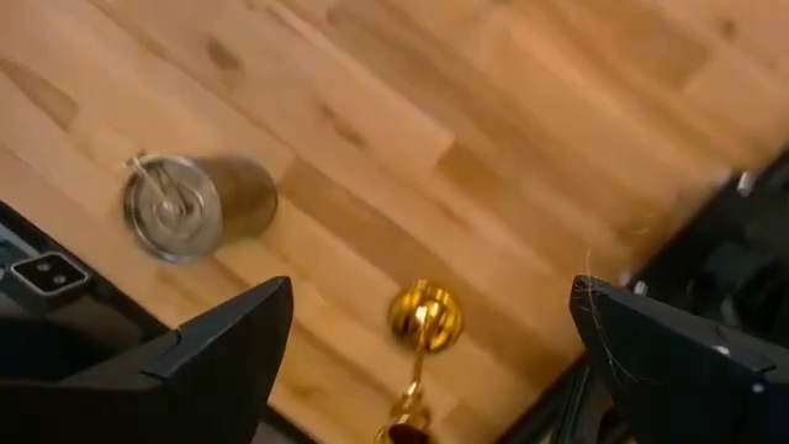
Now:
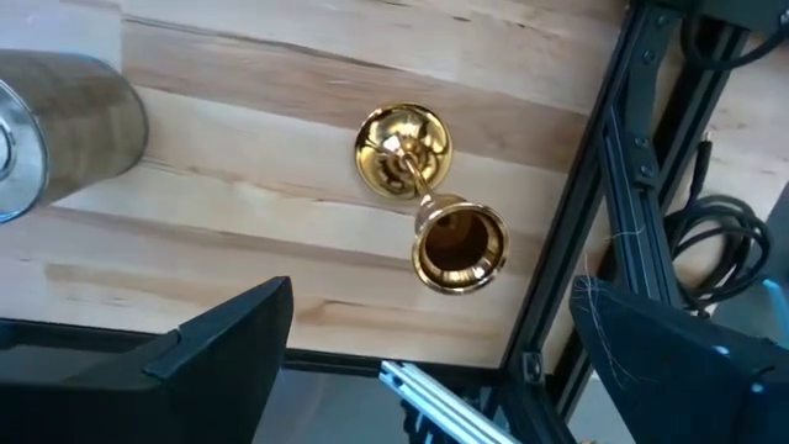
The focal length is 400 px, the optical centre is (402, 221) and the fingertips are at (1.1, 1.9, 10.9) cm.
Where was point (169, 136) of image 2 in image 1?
[280, 230]
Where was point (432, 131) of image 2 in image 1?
[450, 316]
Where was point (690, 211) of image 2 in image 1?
out of view
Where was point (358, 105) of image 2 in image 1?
[410, 271]
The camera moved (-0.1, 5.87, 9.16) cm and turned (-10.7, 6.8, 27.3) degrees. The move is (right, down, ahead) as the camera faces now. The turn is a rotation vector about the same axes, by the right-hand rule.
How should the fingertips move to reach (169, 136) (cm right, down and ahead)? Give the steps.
Match in image 1: (280, 230)
Lens distortion: small
Corrected for the turn = (280, 230) rotated by (10.7, -6.8, -27.3) degrees = (229, 226)
Parallax in y = 226 − 136 = 90 px
Pixels from centre = 226 − 221 = 5 px
Depth = (focal length × move down − pixels from centre × move ahead) ÷ parallax = (400 × 5.87 − 5 × 9.16) ÷ 90 = (2348 − 45.8) ÷ 90 = 2302.2 ÷ 90 = 25.6 cm
Right of the camera ≈ -15.1 cm
Down from the camera ≈ -5.5 cm
From the fingertips = (right, down, depth) − fingertips = (-15.1, -5.5, 25.6) − (1.1, 1.9, 10.9) = (-16.2, -7.4, 14.7) cm
Between the fingers? no
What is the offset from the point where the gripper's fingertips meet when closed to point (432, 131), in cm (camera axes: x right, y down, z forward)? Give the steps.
Match in image 1: (450, 316)
Lens distortion: small
Corrected for the turn = (450, 316) rotated by (10.7, -6.8, -27.3) degrees = (423, 221)
Parallax in y = 221 − 131 = 90 px
Pixels from centre = 221 − 221 = 0 px
Depth = (focal length × move down − pixels from centre × move ahead) ÷ parallax = (400 × 5.87 − 0 × 9.16) ÷ 90 = (2348 − 0) ÷ 90 = 2348 ÷ 90 = 26.1 cm
Right of the camera = (x − centre x) × depth ÷ focal length = (432 − 402) × 26.1 ÷ 400 = 2.0 cm
Down from the camera = (y − centre y) × depth ÷ focal length = (131 − 221) × 26.1 ÷ 400 = -5.9 cm
From the fingertips = (right, down, depth) − fingertips = (2.0, -5.9, 26.1) − (1.1, 1.9, 10.9) = (0.9, -7.8, 15.2) cm
Between the fingers? no
